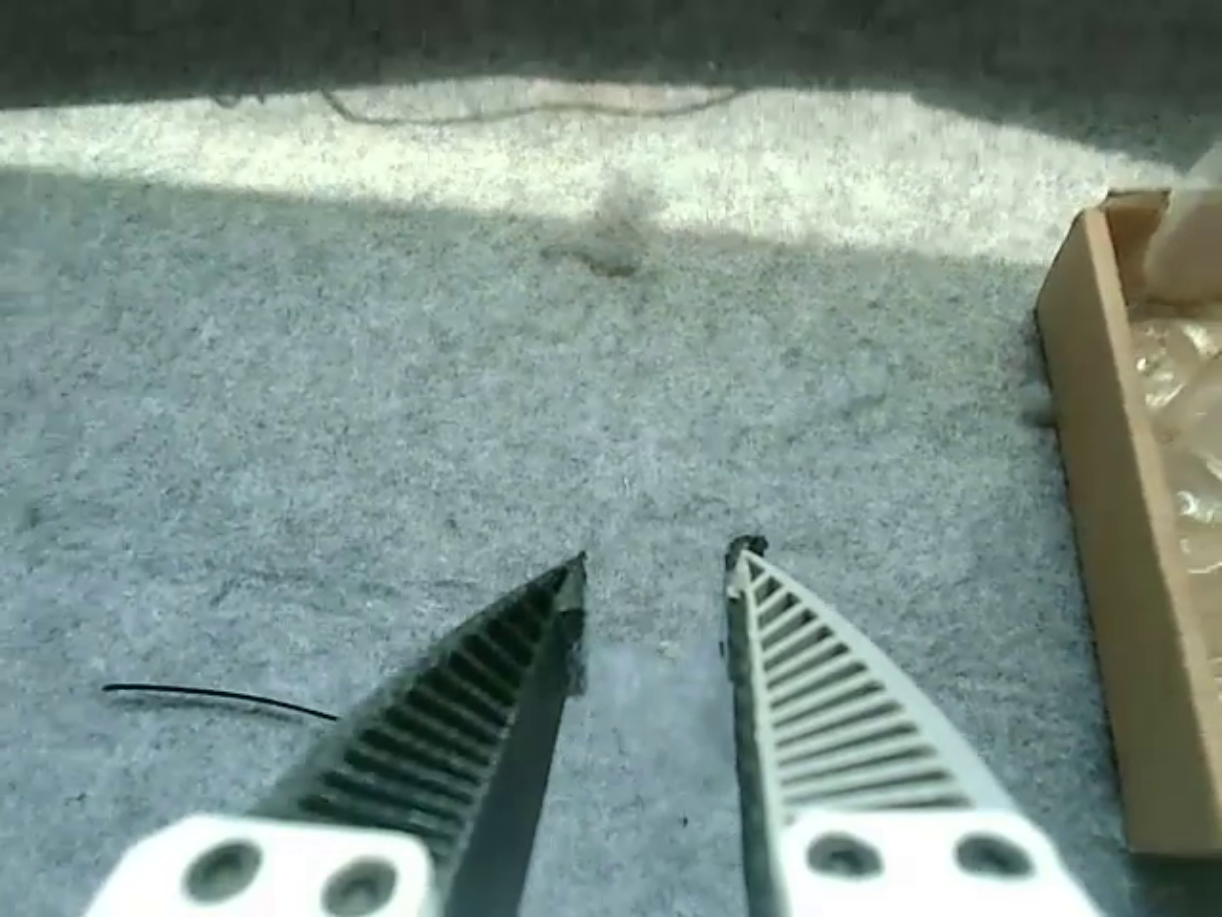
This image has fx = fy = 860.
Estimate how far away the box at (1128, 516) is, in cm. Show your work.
Real size ~ 16.0 cm
Edge pixels: (1128, 190), (1128, 843)
Size in pixels = 843 - 190 = 653 px
Depth = focal length * real size / size in pixels = 860 * 16.0 / 653 = 21.1 cm
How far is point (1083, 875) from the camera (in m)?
0.20
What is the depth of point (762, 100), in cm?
29.9
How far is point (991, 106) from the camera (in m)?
0.29
